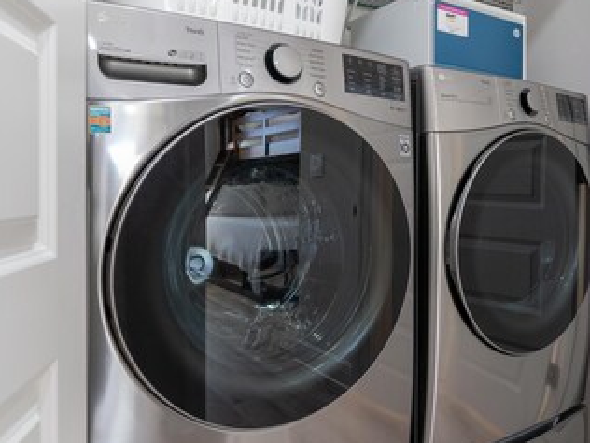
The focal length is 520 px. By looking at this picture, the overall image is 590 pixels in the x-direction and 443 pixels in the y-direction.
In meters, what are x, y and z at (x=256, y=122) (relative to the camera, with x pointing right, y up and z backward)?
(-0.06, 0.17, -0.91)

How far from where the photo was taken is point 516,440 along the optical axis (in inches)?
50.6

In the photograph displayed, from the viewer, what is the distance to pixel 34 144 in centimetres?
59

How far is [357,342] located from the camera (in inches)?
40.9

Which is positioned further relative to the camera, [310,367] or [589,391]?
[589,391]

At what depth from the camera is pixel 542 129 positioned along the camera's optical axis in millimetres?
1273

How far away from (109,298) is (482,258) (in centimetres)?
79

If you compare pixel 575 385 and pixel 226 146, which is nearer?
pixel 226 146

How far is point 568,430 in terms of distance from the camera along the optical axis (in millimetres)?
1375

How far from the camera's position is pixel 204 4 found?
1014 mm

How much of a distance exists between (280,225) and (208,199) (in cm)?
15

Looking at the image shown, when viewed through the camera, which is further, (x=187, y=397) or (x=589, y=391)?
(x=589, y=391)

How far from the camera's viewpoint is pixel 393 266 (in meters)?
1.06

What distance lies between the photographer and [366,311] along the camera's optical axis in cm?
105

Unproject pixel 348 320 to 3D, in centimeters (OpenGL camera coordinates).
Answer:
(11, -20, -104)

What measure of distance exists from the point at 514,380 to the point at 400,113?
28.7 inches

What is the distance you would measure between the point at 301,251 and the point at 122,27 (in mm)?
475

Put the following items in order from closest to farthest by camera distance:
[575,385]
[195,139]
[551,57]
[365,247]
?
[195,139], [365,247], [575,385], [551,57]

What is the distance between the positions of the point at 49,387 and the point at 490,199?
3.09ft

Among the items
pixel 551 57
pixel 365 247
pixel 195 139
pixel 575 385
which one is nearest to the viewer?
pixel 195 139

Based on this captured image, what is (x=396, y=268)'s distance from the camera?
3.49 feet

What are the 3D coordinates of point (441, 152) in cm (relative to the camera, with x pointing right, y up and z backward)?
(33, 15, -111)

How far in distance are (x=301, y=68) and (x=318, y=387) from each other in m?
0.60
